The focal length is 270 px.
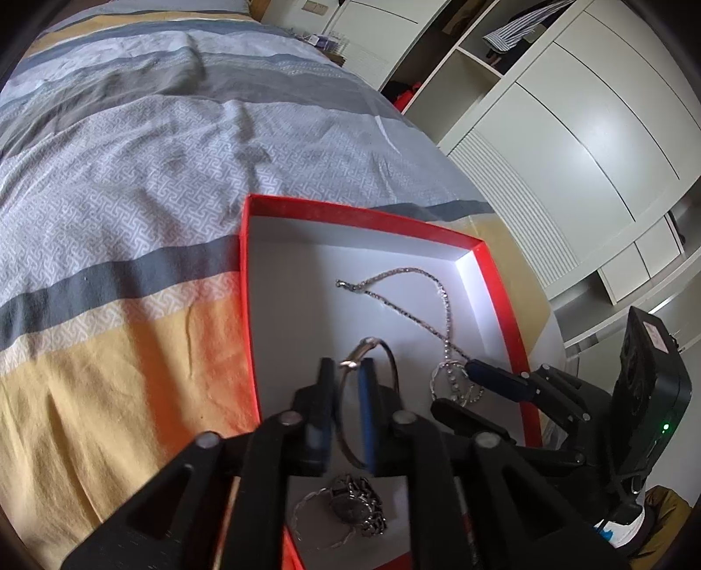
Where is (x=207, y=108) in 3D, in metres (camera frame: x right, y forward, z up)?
(-0.133, 0.186, 0.179)

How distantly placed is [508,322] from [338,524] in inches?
7.78

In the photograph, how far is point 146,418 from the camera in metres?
0.084

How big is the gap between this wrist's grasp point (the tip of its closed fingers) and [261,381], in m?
0.043

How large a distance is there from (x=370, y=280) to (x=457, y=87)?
4.803ft

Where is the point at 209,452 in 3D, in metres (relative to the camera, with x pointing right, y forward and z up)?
(-0.039, 0.060, -0.045)

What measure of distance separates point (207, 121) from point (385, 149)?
0.669 feet

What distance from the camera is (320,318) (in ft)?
0.516

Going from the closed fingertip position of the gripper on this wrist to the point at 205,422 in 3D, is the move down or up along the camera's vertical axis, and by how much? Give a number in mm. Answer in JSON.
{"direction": "down", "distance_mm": 24}

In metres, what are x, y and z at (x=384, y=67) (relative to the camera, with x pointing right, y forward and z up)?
(0.195, 1.020, 1.188)

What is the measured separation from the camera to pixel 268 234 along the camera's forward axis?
0.153 metres

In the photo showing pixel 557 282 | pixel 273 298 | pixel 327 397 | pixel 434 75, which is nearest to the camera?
pixel 327 397

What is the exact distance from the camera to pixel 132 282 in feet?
0.349

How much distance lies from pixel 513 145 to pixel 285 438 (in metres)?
1.127

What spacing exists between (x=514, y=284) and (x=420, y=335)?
0.632 ft

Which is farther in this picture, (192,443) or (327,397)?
(327,397)

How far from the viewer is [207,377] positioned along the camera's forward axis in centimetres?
11.1

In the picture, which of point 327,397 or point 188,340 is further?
point 188,340

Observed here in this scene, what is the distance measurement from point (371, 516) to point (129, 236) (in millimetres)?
200

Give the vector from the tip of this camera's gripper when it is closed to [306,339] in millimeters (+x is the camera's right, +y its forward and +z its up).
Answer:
(-22, 17, 10)

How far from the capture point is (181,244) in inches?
5.12

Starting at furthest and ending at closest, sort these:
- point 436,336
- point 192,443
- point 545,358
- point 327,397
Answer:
point 545,358 → point 436,336 → point 327,397 → point 192,443

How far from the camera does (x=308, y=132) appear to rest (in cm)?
23.4

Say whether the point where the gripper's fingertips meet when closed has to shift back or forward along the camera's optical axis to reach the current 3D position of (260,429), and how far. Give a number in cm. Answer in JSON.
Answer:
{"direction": "back", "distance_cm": 6.0}

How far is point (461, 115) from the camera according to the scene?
1.200 metres

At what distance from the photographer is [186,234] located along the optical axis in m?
0.134

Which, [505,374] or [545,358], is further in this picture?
[545,358]
